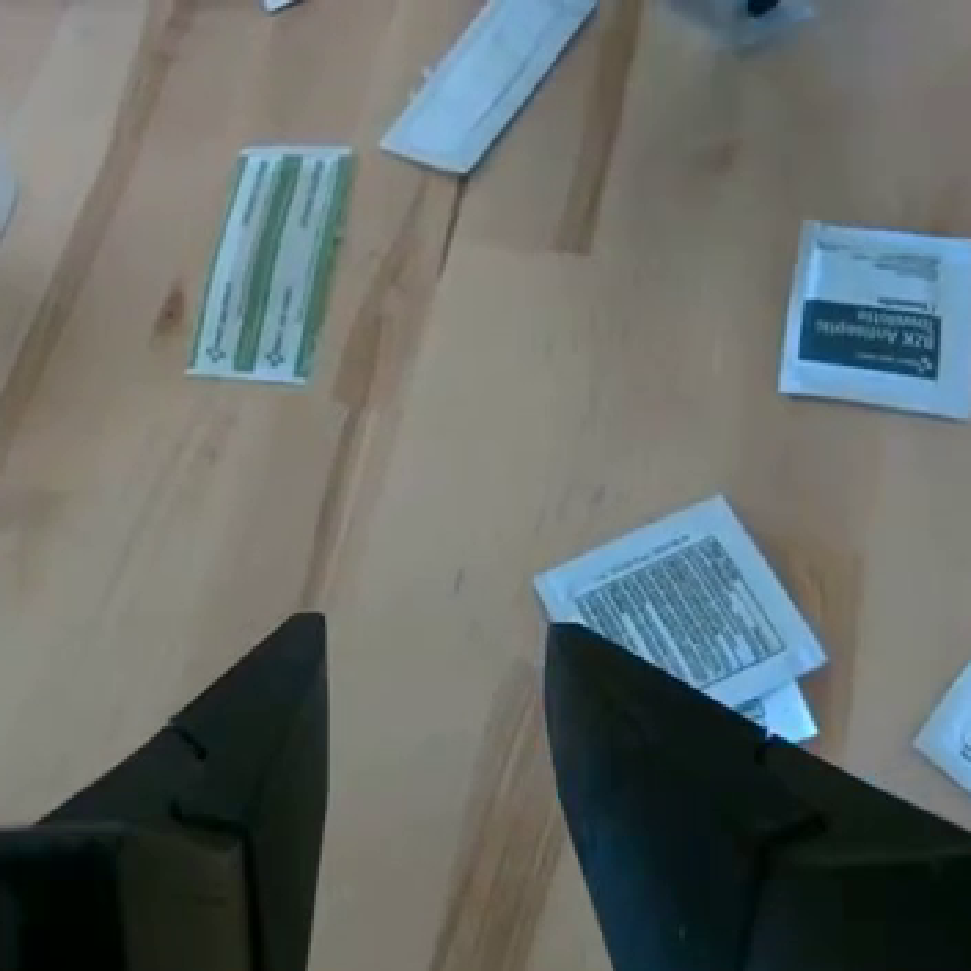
how much sideways and how much vertical for the gripper to target the square packet near [887, 284]
[mm] Format: JSON Use signs: + is right and down. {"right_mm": 140, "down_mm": -27}
What forward advance puts the fingertips level with the square packet near [887, 284], in mm? Format: JSON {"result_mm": 165}
What's the remaining forward stroke to the green strip near [262, 259], in mm? Format: JSON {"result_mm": 205}
Find the left/right offset of the green strip near [262, 259] relative to the tips of the gripper. [mm] Format: JSON Count right as positive. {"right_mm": -45}
